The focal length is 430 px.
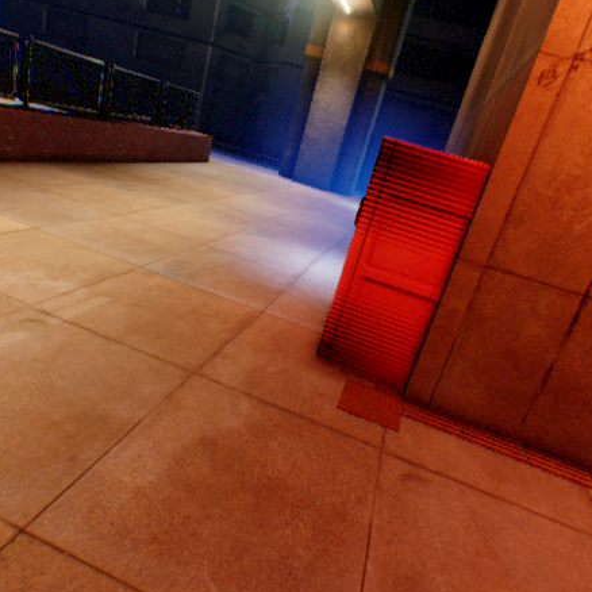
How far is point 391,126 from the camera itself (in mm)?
25934

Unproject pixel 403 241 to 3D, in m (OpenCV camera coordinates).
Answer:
(0.89, -0.46, 3.57)

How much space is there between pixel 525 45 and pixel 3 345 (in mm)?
4678

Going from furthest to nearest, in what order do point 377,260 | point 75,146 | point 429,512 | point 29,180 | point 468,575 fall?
1. point 75,146
2. point 29,180
3. point 377,260
4. point 429,512
5. point 468,575

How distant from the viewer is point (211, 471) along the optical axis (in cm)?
251

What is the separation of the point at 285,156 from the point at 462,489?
15.9m

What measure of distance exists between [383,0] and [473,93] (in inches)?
353

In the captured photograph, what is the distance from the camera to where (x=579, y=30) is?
2.71 m

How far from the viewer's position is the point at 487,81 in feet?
19.8

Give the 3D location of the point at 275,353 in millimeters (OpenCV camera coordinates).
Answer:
(-187, 509, 3936)

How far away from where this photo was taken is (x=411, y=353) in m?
3.82

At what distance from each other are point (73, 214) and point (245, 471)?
502 cm

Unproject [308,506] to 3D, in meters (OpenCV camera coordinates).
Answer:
(0.07, 1.16, 2.46)

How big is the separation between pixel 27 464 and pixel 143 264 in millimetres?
3109

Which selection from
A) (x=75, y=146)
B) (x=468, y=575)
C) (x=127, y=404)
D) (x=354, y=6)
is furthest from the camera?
(x=354, y=6)

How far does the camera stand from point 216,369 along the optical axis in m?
3.46

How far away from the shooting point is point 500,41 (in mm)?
6093

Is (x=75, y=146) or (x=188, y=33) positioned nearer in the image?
(x=75, y=146)

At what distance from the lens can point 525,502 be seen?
9.72ft

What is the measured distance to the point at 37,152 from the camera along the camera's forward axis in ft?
27.5

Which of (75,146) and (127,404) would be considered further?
(75,146)

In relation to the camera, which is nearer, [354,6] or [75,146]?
[75,146]

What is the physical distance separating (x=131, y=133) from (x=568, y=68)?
33.9ft
